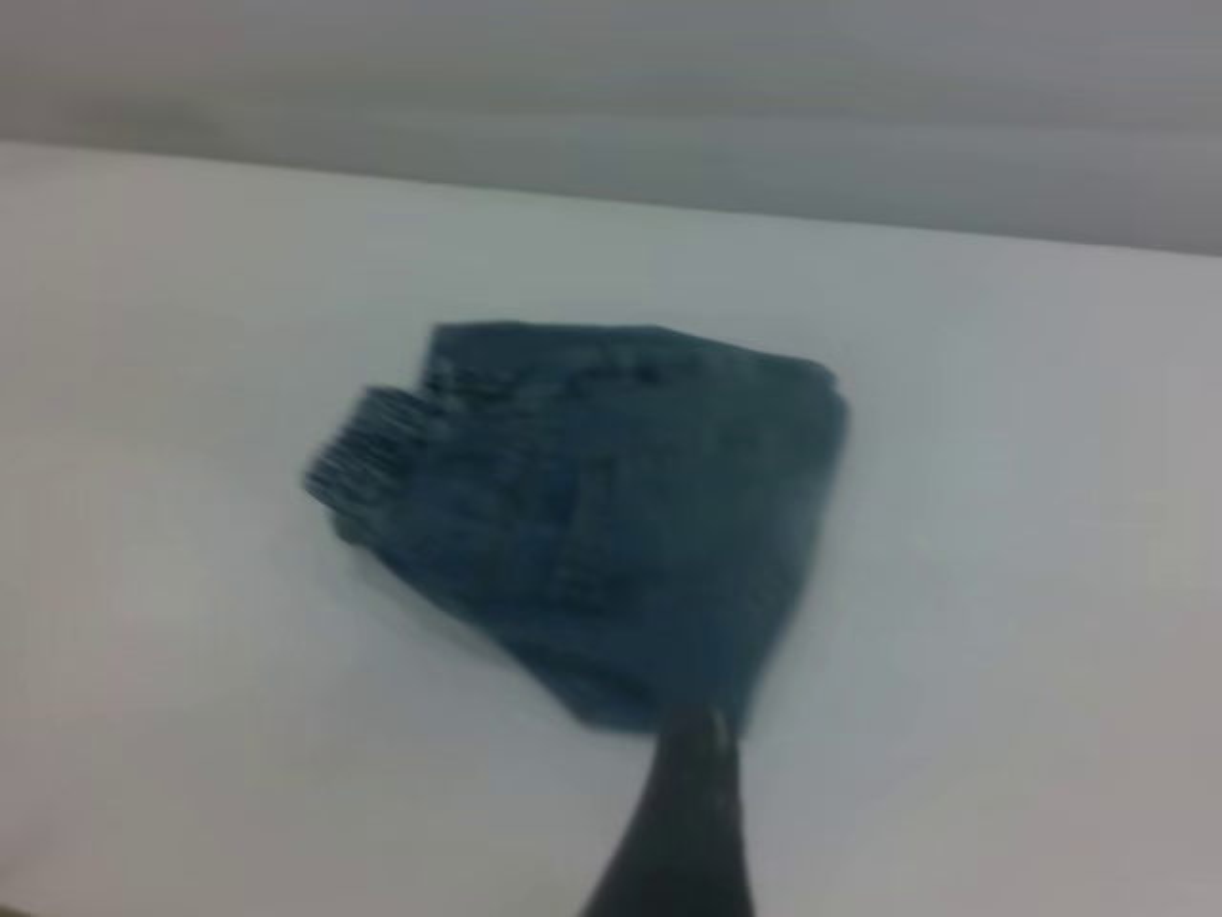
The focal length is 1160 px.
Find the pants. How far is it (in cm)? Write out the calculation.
Location: (611, 518)
Edges: (325, 446), (809, 571)
Span in pixels = √((809 - 325)² + (571 - 446)²) = 500 px
True span ≈ 27.9 cm
Distance = focal length · true span / span in pixels = 1160 · 27.9 / 500 = 64.7 cm
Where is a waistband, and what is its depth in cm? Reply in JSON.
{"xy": [365, 461], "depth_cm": 65.1}
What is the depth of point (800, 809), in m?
0.57
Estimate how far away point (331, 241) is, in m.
0.89
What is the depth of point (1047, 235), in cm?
86.7
